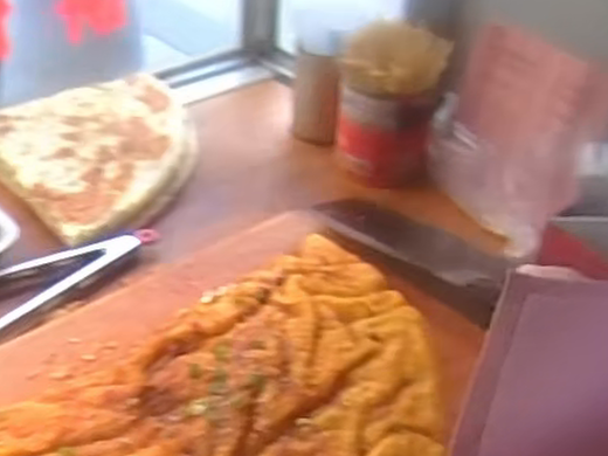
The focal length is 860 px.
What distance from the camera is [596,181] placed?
0.851 metres

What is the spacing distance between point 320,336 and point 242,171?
356 mm

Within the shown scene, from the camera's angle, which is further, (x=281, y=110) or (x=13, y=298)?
(x=281, y=110)

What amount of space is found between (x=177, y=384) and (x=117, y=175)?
0.343 m

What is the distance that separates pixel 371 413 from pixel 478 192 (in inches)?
16.36

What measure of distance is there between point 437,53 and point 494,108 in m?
0.085

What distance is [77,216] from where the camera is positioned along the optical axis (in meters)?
0.822

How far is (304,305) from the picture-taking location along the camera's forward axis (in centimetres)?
67.7

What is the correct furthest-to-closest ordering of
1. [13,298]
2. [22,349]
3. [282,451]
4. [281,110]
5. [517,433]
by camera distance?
1. [281,110]
2. [13,298]
3. [22,349]
4. [282,451]
5. [517,433]

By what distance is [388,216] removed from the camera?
33.91 inches

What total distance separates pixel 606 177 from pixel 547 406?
676mm

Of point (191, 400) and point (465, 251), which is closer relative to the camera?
point (191, 400)

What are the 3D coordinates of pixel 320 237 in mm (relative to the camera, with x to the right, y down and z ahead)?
(15, 9, 784)

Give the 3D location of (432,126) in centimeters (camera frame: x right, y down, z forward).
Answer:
(14.4, -11.4, 98.8)

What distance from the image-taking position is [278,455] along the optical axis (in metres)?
0.559

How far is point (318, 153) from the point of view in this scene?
1.010 metres

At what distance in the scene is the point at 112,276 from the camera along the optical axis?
0.784 metres

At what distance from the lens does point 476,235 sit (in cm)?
89.1

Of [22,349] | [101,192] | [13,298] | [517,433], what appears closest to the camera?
[517,433]

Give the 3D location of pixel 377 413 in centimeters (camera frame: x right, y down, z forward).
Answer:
(5.0, 12.9, 60.3)

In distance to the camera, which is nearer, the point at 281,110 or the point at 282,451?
the point at 282,451

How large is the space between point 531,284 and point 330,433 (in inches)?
13.82

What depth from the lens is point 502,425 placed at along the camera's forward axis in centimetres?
21.7
